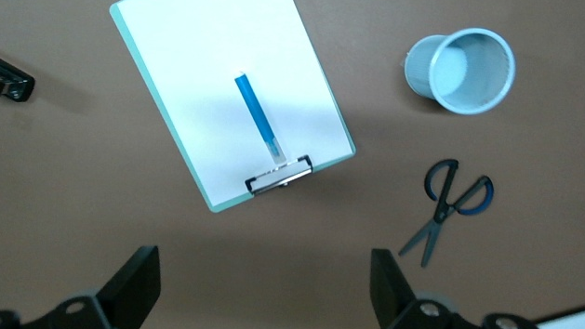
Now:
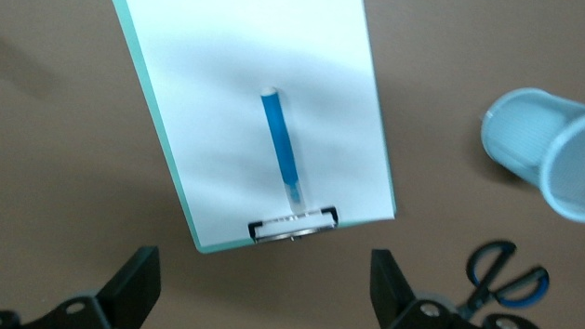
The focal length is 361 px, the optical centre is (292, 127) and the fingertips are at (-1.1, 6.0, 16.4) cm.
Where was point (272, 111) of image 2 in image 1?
[245, 88]
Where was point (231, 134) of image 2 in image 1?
[218, 112]
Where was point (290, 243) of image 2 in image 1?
[280, 189]
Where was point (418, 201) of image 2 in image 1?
[371, 138]
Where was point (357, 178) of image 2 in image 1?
[319, 129]
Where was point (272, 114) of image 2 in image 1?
[245, 91]
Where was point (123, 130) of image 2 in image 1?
[142, 127]
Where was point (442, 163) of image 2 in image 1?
[381, 105]
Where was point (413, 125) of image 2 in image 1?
[352, 81]
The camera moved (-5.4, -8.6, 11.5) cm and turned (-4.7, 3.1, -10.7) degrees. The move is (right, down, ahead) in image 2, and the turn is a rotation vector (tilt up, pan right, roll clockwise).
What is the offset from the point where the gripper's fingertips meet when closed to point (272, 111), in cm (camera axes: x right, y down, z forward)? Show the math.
Match in image 1: (245, 88)
Lens distortion: small
Corrected for the turn = (245, 88) rotated by (4.7, -3.1, 10.7) degrees = (235, 47)
Disparity in y = 47 − 111 = -64 px
Pixels from centre = 47 − 127 = -80 px
Depth = (focal length × move down − pixels from centre × move ahead) ÷ disparity = (361 × (-8.6) − (-80) × 11.5) ÷ (-64) = (-3104.6 − (-920)) ÷ (-64) = -2184.6 ÷ (-64) = 34.1 cm
Right of the camera = (x − centre x) × depth ÷ focal length = (272 − 292) × 34.1 ÷ 361 = -1.9 cm
Down from the camera = (y − centre y) × depth ÷ focal length = (111 − 127) × 34.1 ÷ 361 = -1.5 cm
From the fingertips = (right, down, depth) − fingertips = (-1.9, -1.5, 34.1) − (-1.1, 6.0, 16.4) = (-0.8, -7.5, 17.7) cm
Between the fingers? no
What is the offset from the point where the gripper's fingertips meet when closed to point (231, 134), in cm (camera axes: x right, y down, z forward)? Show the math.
Match in image 1: (218, 112)
Lens distortion: small
Corrected for the turn = (218, 112) rotated by (4.7, -3.1, 10.7) degrees = (204, 66)
Disparity in y = 66 − 134 = -68 px
Pixels from centre = 66 − 127 = -61 px
Depth = (focal length × move down − pixels from centre × move ahead) ÷ disparity = (361 × (-8.6) − (-61) × 11.5) ÷ (-68) = (-3104.6 − (-701.5)) ÷ (-68) = -2403.1 ÷ (-68) = 35.3 cm
Right of the camera = (x − centre x) × depth ÷ focal length = (231 − 292) × 35.3 ÷ 361 = -6.0 cm
Down from the camera = (y − centre y) × depth ÷ focal length = (134 − 127) × 35.3 ÷ 361 = 0.7 cm
From the fingertips = (right, down, depth) − fingertips = (-6.0, 0.7, 35.3) − (-1.1, 6.0, 16.4) = (-4.9, -5.3, 18.9) cm
Between the fingers? no
